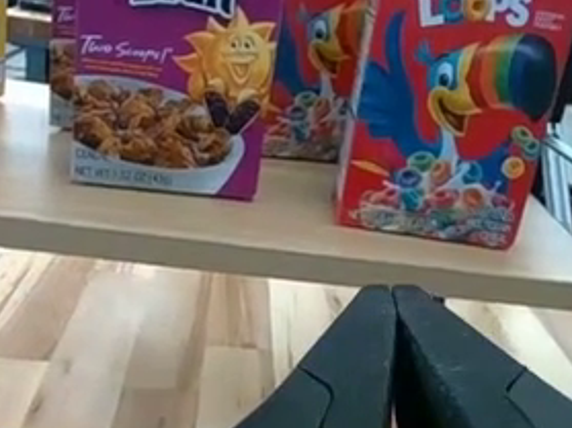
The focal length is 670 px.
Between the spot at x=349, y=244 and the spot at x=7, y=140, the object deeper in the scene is the spot at x=7, y=140.
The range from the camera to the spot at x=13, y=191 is 26 cm.
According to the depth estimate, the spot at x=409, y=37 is 24 cm from the camera.
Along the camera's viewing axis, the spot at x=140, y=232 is 24 cm out.
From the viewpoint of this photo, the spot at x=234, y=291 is 52 cm away.
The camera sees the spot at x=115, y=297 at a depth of 49 cm.
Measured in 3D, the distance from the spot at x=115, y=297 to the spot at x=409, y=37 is 32 cm.
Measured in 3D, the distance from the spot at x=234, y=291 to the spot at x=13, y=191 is 28 cm.
